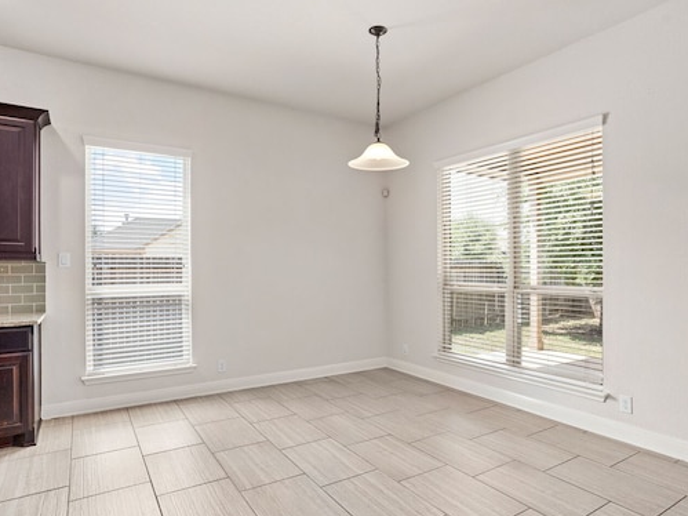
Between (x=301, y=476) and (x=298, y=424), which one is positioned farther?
(x=298, y=424)

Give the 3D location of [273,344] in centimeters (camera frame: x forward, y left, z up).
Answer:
(500, 76, -95)

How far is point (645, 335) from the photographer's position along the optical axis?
3.04 meters

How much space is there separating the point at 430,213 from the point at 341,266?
1.24 m

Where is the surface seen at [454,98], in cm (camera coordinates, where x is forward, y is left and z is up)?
(473, -116, 165)

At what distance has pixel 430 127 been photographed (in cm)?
505

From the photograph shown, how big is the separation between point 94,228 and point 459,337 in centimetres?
363

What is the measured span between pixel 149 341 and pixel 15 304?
3.51 feet

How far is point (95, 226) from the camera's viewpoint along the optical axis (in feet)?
13.7

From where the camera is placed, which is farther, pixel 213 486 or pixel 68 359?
pixel 68 359

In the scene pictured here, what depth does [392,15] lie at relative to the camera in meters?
3.26

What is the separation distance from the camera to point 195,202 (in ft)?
15.1

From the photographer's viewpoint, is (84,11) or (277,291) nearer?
(84,11)

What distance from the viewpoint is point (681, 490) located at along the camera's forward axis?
242 cm

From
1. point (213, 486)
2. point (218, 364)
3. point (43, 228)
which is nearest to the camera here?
point (213, 486)

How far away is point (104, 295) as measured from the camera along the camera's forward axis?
4167 millimetres

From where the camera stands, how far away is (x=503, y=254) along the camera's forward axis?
4.19 meters

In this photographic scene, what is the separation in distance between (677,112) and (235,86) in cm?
372

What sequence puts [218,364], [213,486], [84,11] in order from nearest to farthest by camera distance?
[213,486] → [84,11] → [218,364]

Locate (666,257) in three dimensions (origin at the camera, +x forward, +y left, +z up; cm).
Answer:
(295, -218, 0)

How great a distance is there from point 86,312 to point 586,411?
4.25 metres

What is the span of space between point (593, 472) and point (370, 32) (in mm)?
3391

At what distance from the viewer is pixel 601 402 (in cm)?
329
